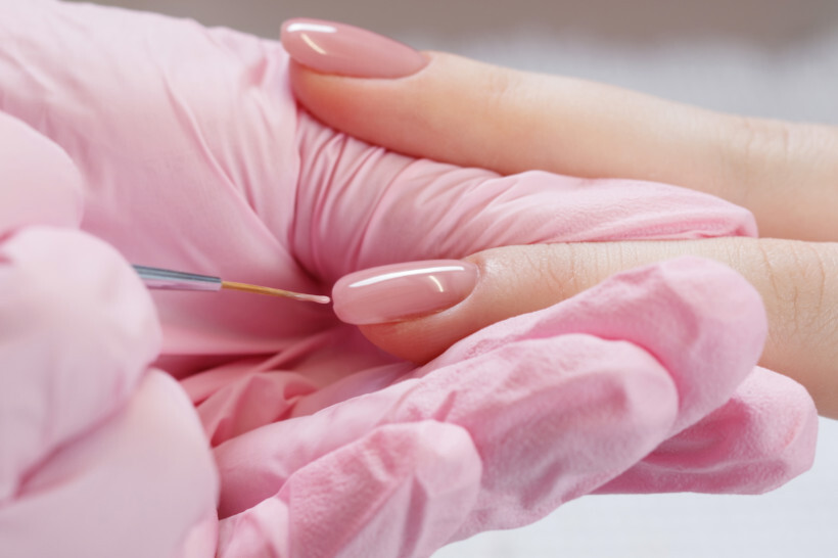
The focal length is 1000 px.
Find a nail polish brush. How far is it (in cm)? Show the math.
Location: (212, 284)
Endpoints: (138, 274), (328, 298)
Span in pixels = √((328 − 138)² + (298 − 274)²) = 192 px
True span ≈ 1.2 cm
Distance from the camera = focal length × true span ÷ span in pixels = 1000 × 1.2 ÷ 192 = 6.2 cm
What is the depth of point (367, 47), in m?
0.08
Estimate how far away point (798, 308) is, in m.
0.07
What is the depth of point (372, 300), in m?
0.07
